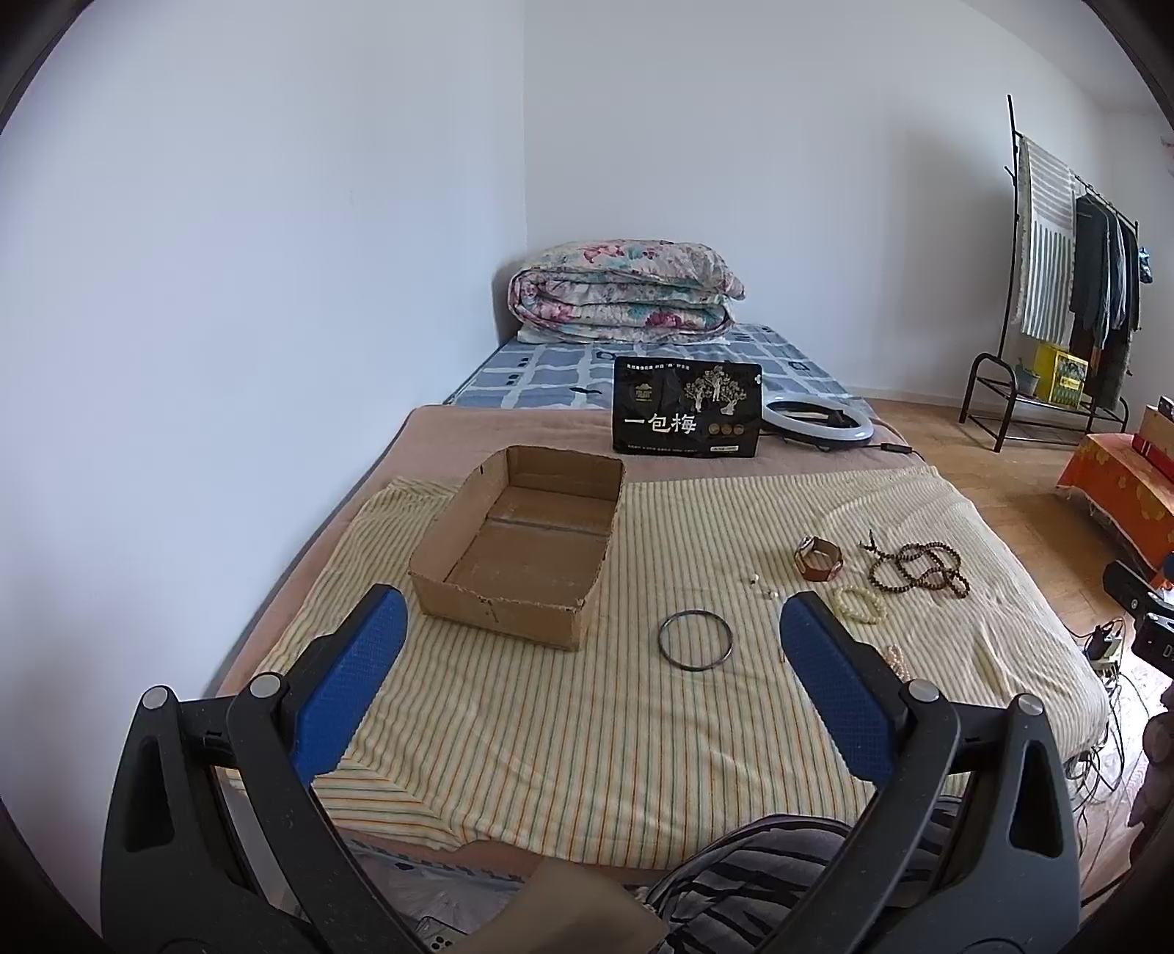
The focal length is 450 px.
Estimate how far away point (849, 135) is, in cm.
132.3
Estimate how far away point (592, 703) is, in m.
0.333
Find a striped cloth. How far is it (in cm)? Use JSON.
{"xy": [605, 753], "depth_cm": 29.1}
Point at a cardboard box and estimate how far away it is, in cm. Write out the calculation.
Location: (511, 558)
Endpoints: (432, 521), (604, 556)
Apparent size = sqrt((604 - 432)**2 + (556 - 521)**2) = 176 px
Real size ~ 18.8 cm
Distance = focal length * real size / apparent size = 450 * 18.8 / 176 = 48.1 cm
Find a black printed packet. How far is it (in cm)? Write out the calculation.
Location: (670, 405)
Endpoints: (612, 404), (761, 410)
Apparent size = sqrt((761 - 612)**2 + (410 - 404)**2) = 149 px
Real size ~ 23.5 cm
Distance = focal length * real size / apparent size = 450 * 23.5 / 149 = 71.0 cm
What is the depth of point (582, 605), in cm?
35.1
